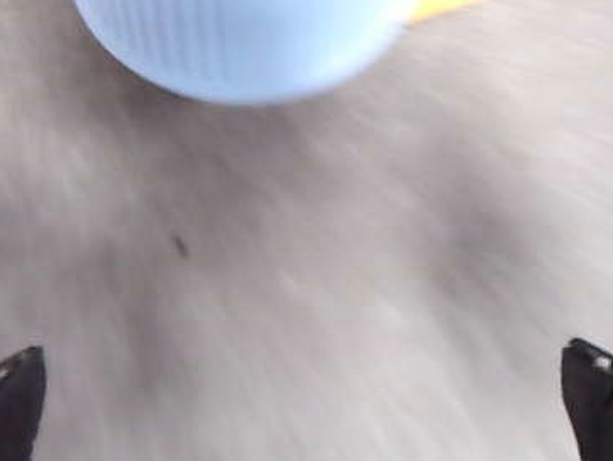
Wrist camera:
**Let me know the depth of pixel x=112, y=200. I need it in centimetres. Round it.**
22 centimetres.

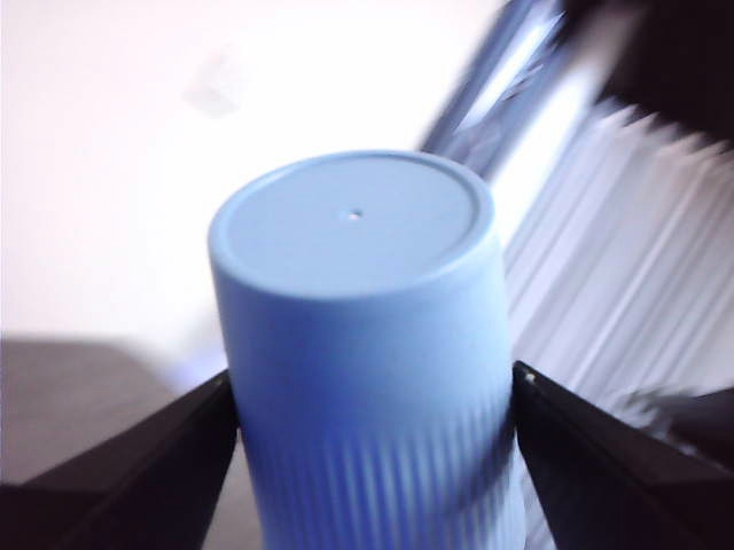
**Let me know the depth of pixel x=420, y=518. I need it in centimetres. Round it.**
10 centimetres.

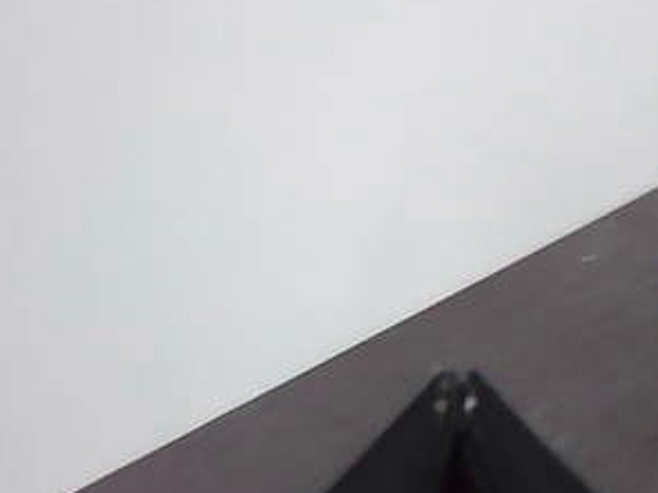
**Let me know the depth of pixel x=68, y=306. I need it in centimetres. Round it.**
76 centimetres.

